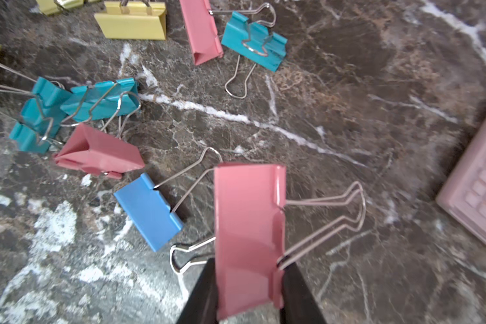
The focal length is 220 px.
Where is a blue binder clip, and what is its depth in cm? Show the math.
Location: (102, 105)
Opposite edges: (96, 83), (103, 118)
Size in the image = √((103 − 96)² + (118 − 83)²) = 36 px
True size ≈ 2.8 cm
Distance from the camera = focal length × true size / size in the image = 220 × 2.8 / 36 = 17.1 cm
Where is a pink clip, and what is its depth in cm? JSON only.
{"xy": [206, 47], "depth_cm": 17.8}
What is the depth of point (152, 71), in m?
0.19
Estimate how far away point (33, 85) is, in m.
0.18
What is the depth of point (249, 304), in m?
0.08
